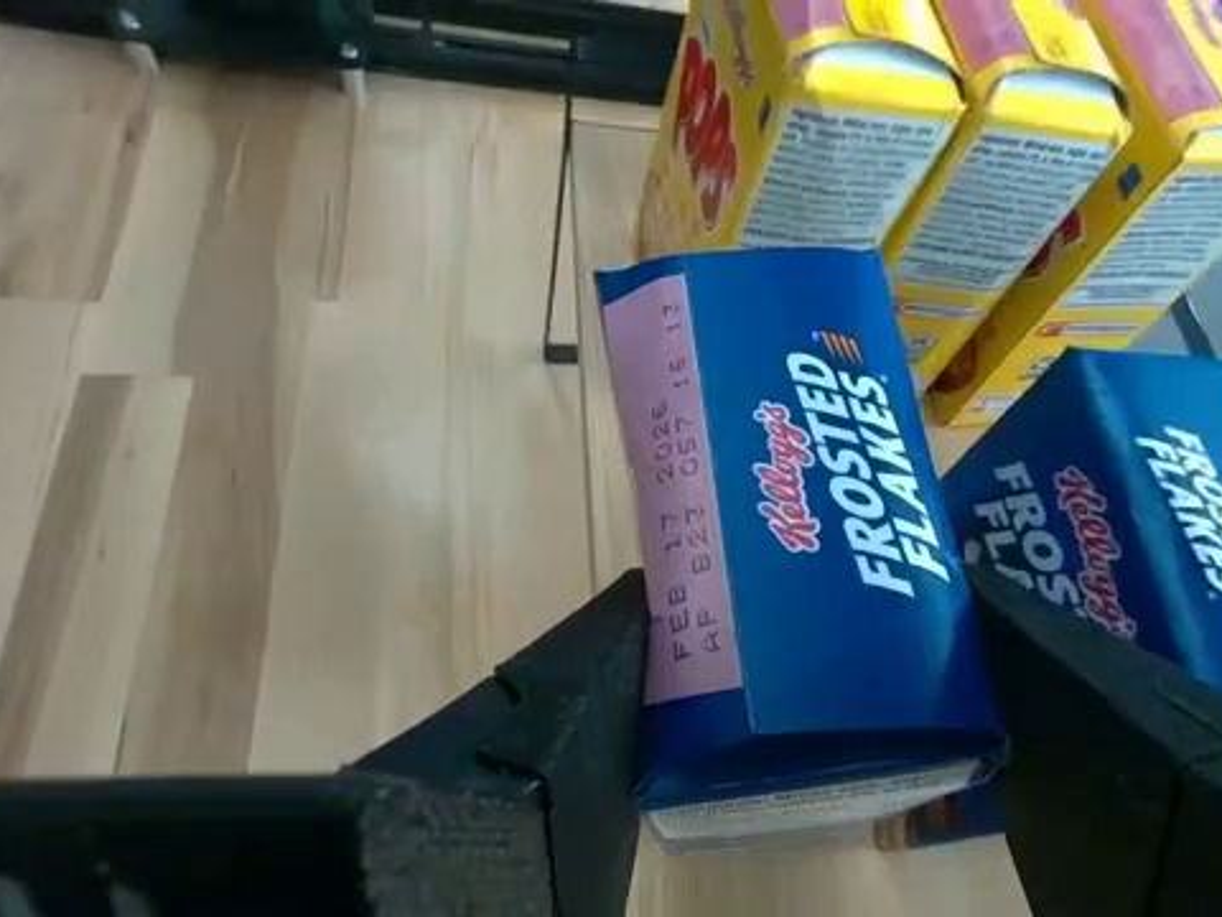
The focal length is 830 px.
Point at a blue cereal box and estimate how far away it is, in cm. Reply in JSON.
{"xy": [818, 689], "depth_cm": 8.4}
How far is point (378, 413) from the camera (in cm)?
38.9
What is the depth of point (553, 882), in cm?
6.4
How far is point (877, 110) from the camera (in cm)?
16.2
